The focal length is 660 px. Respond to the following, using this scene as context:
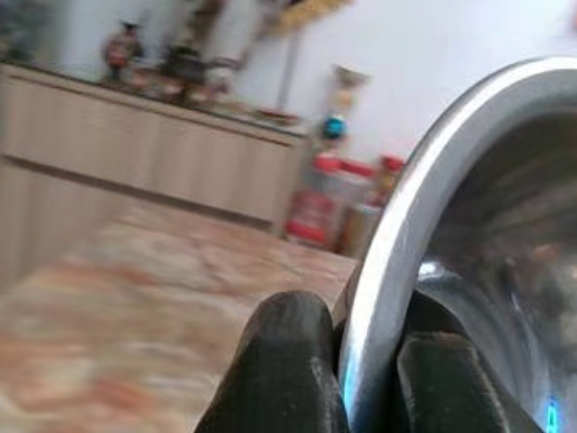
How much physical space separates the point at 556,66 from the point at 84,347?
503mm

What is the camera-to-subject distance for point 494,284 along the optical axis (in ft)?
0.472

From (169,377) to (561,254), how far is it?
0.428m

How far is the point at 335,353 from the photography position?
0.251 feet

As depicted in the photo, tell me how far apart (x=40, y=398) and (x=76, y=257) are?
13.86 inches

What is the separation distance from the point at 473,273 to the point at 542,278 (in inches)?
0.65

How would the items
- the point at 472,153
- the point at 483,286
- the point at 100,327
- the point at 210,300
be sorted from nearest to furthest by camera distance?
the point at 472,153, the point at 483,286, the point at 100,327, the point at 210,300

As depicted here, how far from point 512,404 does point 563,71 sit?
0.063 meters

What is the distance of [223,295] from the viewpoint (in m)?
0.769

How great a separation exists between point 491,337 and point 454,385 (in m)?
0.083

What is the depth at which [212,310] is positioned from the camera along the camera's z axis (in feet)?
2.326

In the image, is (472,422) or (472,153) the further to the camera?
(472,153)

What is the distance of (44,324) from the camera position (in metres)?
0.564

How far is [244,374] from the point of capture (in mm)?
67

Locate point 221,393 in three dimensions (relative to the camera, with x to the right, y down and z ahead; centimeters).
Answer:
(-0.7, 1.9, 6.7)

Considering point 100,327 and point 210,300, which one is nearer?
point 100,327

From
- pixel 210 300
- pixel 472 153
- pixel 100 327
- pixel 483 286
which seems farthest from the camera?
pixel 210 300

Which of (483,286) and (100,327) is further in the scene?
(100,327)

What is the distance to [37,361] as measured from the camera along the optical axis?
49.6 centimetres

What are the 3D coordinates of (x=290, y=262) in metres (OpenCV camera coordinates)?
(0.004, 0.068, 0.955)

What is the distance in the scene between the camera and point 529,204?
13.3cm

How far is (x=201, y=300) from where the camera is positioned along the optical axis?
73.1cm

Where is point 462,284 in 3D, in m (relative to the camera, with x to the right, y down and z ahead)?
(0.038, 0.015, 0.143)
